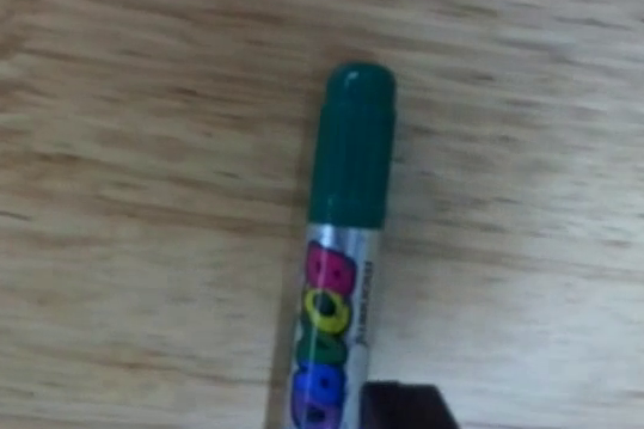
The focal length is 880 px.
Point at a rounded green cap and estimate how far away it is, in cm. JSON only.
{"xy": [353, 154], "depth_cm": 18.0}
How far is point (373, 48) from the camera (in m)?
0.190
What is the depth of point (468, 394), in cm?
20.7
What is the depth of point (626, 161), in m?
0.196
